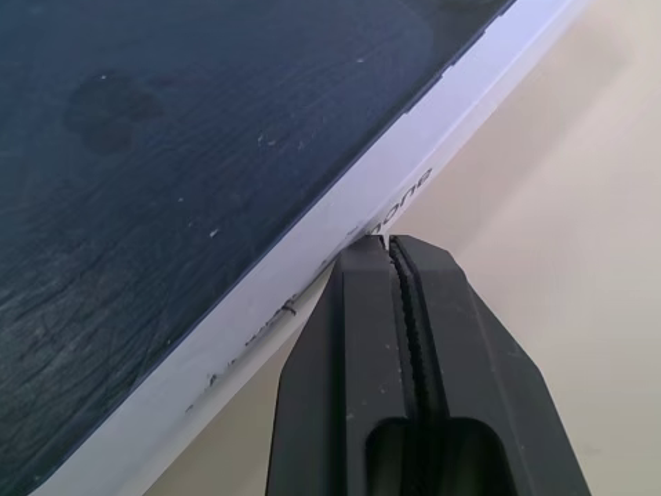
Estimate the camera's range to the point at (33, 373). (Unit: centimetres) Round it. approx. 8 cm
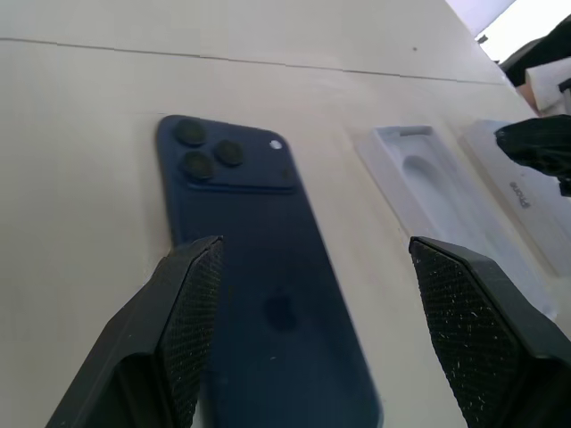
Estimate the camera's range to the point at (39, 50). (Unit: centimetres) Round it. approx. 16 cm
